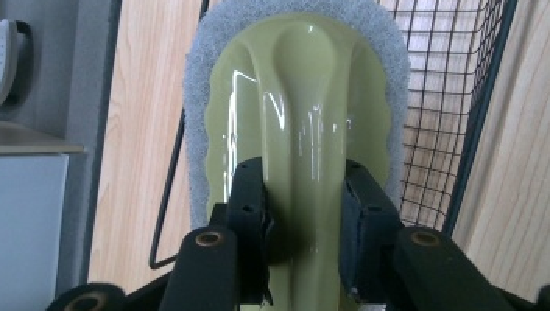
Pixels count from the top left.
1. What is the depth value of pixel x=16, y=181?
approximately 114.4 cm
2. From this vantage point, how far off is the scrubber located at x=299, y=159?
approximately 8.6 cm
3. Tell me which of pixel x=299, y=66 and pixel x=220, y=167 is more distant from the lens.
pixel x=220, y=167
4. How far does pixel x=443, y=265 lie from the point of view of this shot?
approximately 6.4 cm
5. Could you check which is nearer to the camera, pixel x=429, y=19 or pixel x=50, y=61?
pixel x=429, y=19
